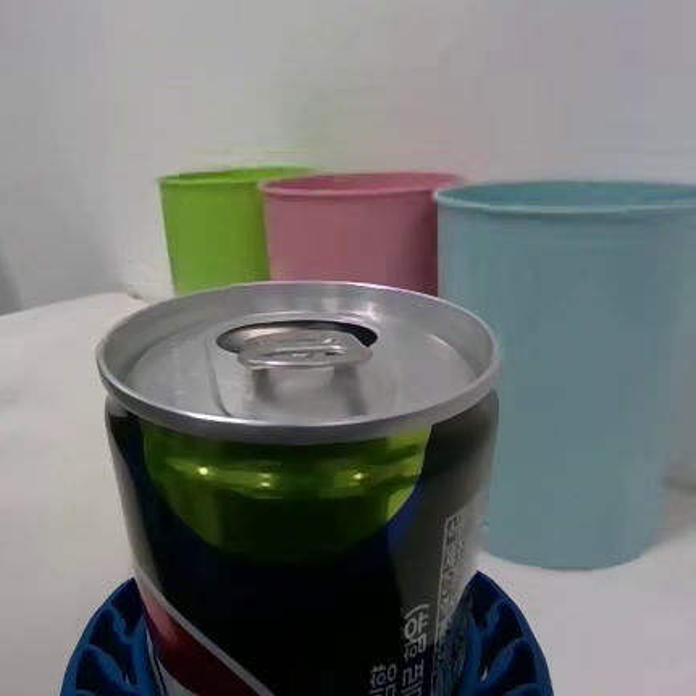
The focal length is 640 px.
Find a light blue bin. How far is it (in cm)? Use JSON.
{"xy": [586, 307], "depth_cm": 32.8}
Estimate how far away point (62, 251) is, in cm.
123.6
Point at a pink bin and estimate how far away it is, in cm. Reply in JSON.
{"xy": [377, 228], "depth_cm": 43.8}
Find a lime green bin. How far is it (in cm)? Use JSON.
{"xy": [210, 228], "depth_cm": 57.4}
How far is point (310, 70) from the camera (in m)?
0.63
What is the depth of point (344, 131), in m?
0.62
